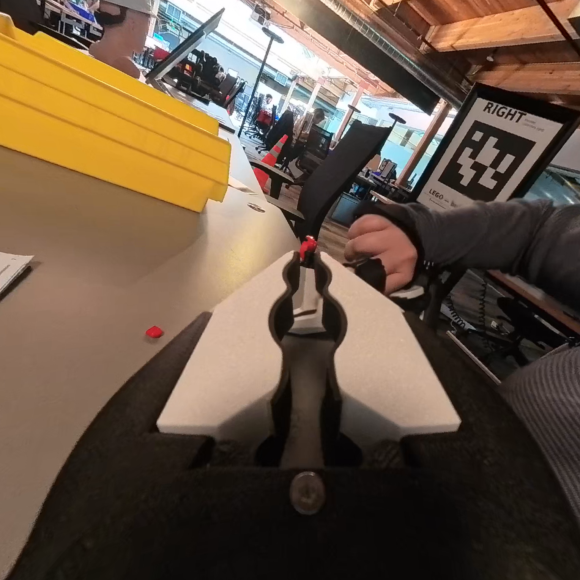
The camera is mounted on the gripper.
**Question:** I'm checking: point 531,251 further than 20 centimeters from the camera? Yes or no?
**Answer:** Yes.

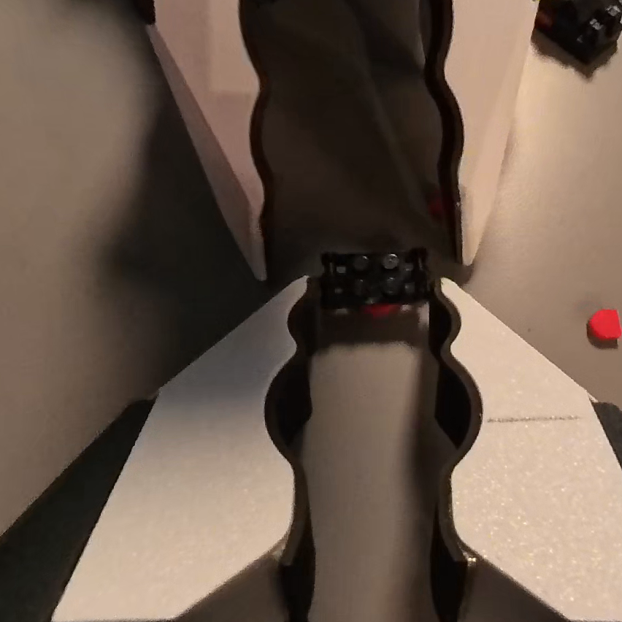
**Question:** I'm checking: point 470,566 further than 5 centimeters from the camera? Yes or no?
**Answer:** Yes.

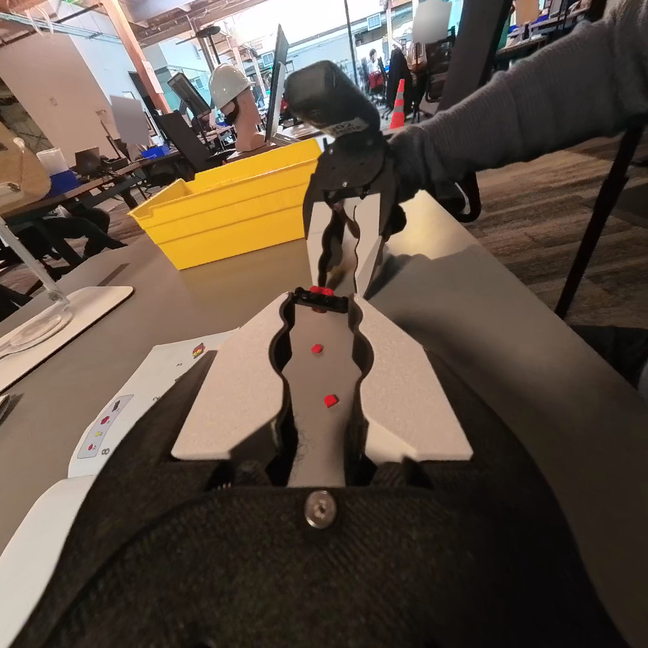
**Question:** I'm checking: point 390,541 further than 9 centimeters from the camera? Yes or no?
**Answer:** No.

